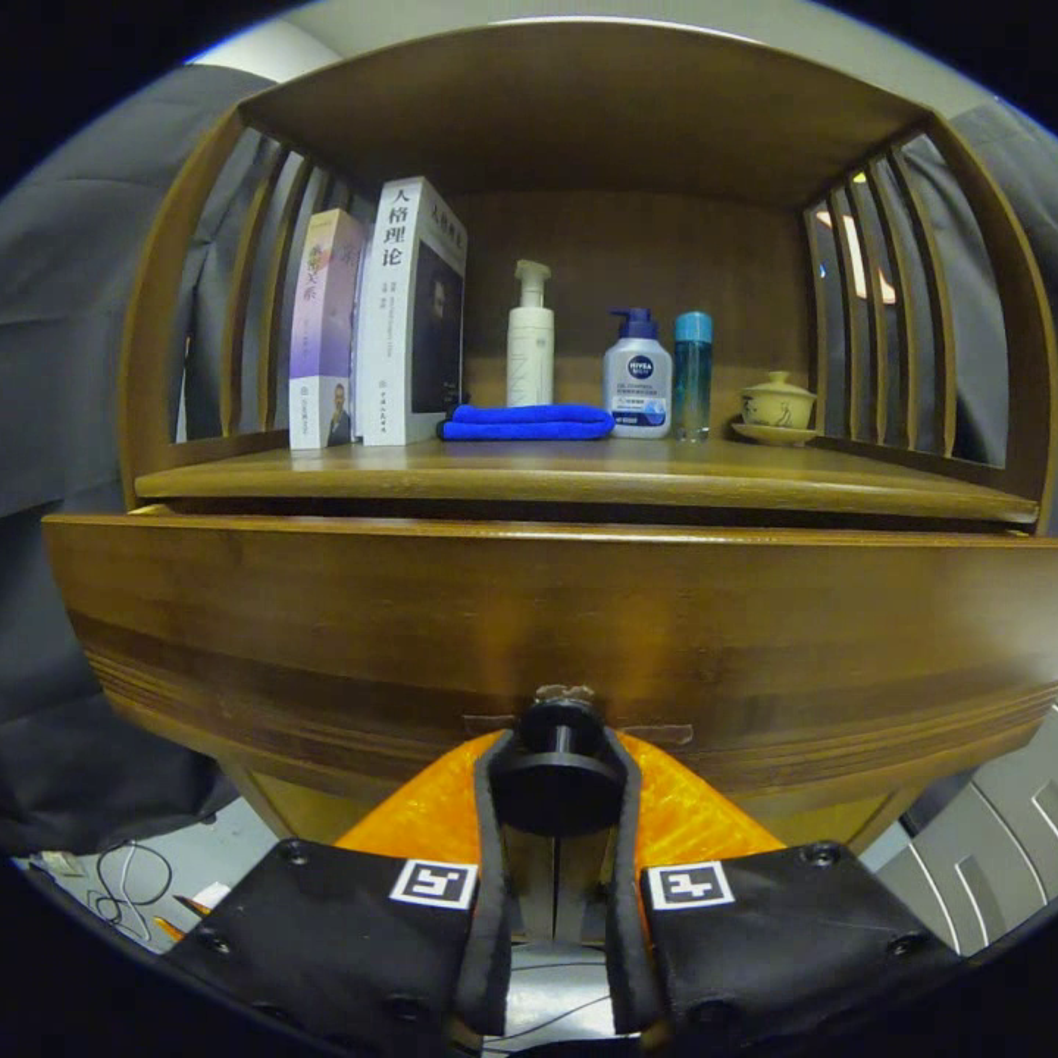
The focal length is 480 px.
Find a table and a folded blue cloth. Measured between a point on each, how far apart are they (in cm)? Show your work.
Table: pixel (560, 478), depth ≈ 18.7 cm
Folded blue cloth: pixel (526, 429), depth ≈ 36.4 cm
Offset in the image plane ≈ 8.0 cm
Depth offset = 36.4 − 18.7 = 17.7 cm
Straight-line distance = √(offset in the image plane² + depth offset²) = √(8.0² + 17.7²) = 19.4 cm
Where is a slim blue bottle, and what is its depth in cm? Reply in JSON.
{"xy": [692, 375], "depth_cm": 40.7}
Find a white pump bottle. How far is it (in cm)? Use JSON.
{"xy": [529, 338], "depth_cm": 40.0}
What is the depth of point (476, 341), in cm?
49.4
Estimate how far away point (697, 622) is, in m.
0.129
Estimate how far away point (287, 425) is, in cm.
35.9
